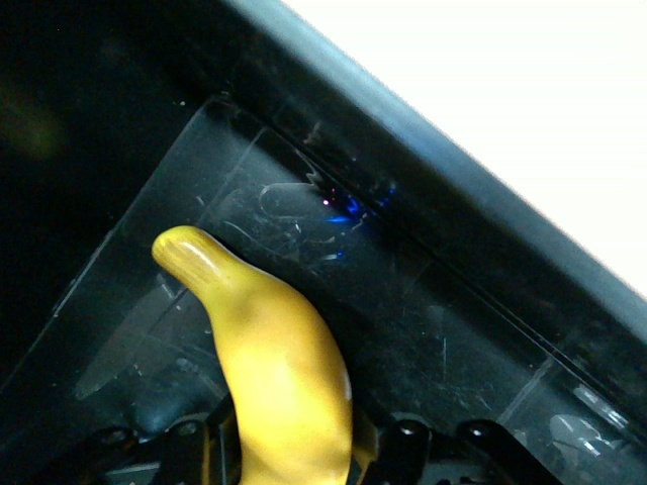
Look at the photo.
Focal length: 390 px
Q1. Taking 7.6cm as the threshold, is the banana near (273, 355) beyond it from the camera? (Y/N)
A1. Y.

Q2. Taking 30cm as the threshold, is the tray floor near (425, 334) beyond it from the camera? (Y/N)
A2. N.

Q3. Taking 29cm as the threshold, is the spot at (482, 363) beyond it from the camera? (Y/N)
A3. N.

